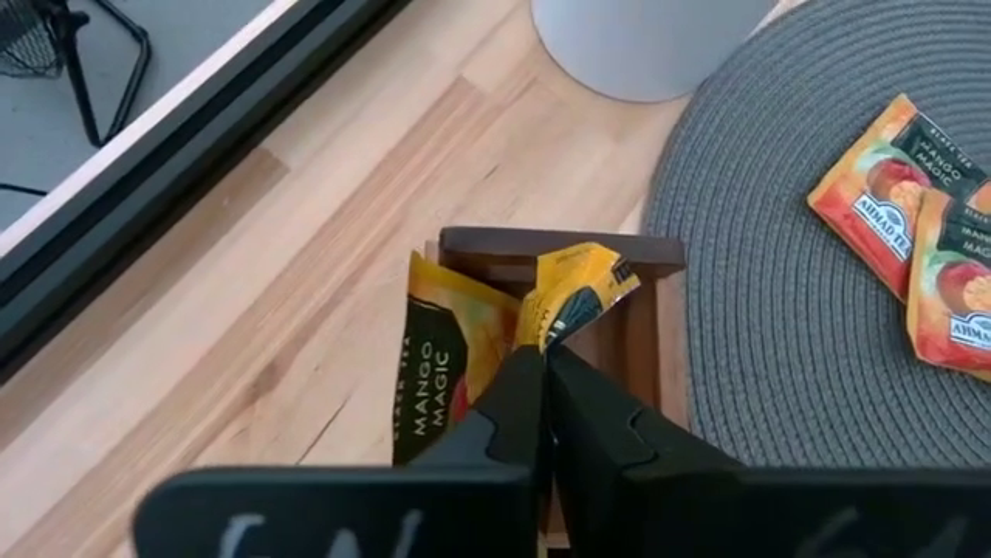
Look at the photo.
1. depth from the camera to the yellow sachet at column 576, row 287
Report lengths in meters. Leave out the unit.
0.102
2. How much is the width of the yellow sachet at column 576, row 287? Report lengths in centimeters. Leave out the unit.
2.6
